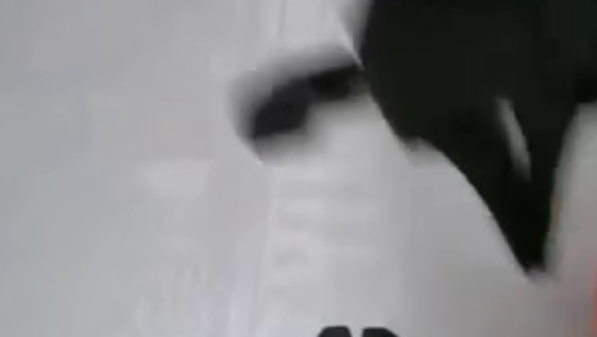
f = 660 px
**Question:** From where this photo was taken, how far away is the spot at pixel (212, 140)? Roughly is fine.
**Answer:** 54 cm.

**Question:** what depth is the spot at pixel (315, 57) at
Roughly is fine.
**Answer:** 56 cm.

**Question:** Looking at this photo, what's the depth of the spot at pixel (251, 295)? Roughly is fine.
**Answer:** 47 cm.

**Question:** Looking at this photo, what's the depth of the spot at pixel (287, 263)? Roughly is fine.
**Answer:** 48 cm.

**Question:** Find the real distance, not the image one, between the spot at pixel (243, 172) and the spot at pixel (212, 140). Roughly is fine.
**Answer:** 4 cm.

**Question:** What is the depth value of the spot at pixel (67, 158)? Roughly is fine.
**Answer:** 55 cm.

